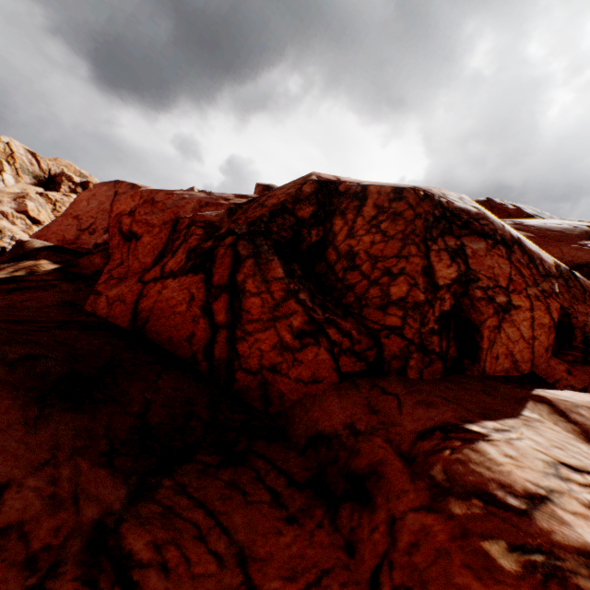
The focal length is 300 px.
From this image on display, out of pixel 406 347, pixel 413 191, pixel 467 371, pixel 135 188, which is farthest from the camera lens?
pixel 135 188

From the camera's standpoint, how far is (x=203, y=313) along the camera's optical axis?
30.2 feet

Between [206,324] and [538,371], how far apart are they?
414 inches

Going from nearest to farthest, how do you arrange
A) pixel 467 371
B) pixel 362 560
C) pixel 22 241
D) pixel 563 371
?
pixel 362 560 → pixel 467 371 → pixel 563 371 → pixel 22 241

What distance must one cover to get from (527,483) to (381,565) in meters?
2.63

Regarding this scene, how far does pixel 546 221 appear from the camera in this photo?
18781 mm

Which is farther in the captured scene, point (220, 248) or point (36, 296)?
point (36, 296)

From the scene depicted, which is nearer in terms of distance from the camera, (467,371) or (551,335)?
(467,371)

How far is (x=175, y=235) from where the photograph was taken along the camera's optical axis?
36.1 feet

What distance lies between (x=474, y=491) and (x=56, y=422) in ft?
22.6

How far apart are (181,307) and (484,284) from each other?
914cm

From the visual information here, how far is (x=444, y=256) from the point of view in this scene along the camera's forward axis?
8289mm

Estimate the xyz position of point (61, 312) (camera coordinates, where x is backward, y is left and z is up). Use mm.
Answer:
(-10508, 8324, -607)

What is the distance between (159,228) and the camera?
1166 centimetres

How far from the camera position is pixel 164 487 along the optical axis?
16.4 feet

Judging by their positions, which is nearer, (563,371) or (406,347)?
(406,347)

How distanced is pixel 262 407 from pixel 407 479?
4.12 metres

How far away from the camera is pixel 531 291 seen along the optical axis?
352 inches

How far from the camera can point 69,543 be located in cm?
389

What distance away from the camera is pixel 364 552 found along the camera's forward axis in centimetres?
489

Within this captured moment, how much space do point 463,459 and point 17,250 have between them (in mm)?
21479

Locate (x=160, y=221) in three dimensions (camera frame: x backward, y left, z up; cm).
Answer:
(-1204, 547, 299)

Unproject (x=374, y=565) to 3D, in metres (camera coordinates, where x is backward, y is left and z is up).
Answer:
(-4.71, -1.27, -4.32)
